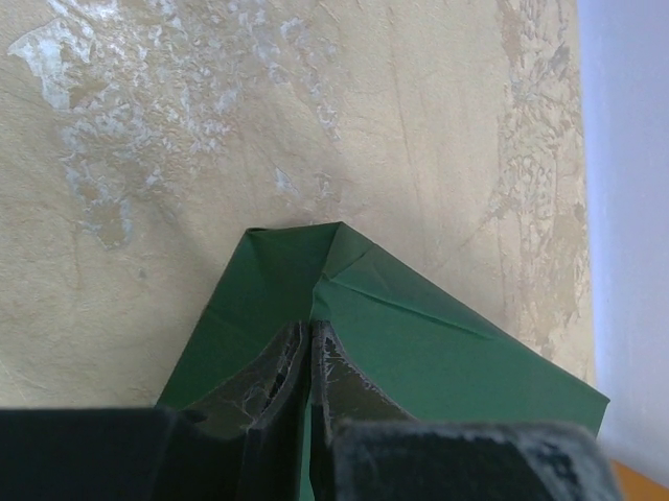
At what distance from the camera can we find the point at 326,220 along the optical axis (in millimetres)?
220

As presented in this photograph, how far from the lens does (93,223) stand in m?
0.159

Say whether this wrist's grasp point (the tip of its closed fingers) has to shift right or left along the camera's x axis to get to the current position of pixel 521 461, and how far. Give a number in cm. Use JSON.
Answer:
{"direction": "right", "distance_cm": 2.1}

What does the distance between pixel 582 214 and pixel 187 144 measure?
13.21 inches

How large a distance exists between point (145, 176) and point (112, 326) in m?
0.058

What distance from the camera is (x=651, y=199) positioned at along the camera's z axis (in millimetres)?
359

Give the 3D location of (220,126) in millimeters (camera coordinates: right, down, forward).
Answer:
(-46, -49, 179)

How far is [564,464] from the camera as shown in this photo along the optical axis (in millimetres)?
31

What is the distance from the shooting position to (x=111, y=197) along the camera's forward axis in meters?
0.161

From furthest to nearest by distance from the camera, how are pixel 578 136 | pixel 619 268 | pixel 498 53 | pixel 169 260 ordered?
pixel 619 268 → pixel 578 136 → pixel 498 53 → pixel 169 260

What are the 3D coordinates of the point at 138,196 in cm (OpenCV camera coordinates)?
(-7.3, -2.0, 16.6)

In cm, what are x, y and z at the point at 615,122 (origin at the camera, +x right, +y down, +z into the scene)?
(22.0, -10.0, 35.1)

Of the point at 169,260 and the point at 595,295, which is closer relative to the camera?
the point at 169,260

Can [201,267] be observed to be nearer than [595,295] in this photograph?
Yes

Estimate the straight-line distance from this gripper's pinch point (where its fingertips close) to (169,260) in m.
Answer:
0.069

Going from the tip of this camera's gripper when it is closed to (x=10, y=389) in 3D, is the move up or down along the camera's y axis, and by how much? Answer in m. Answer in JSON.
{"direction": "down", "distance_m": 0.023}

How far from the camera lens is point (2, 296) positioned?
14.7 centimetres

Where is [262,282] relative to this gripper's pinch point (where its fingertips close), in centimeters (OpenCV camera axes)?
(-2.3, -1.2, 4.5)

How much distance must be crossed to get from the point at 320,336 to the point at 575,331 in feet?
1.244

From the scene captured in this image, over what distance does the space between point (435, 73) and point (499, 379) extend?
165 mm

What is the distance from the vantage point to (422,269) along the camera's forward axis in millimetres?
270

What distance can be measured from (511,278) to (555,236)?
0.202 ft

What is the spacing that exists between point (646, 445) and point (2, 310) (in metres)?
0.605

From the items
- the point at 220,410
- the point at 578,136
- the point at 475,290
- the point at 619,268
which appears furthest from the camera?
the point at 619,268

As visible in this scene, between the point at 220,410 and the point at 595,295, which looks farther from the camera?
the point at 595,295

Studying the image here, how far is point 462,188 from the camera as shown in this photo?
276mm

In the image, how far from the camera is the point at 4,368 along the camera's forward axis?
0.499 feet
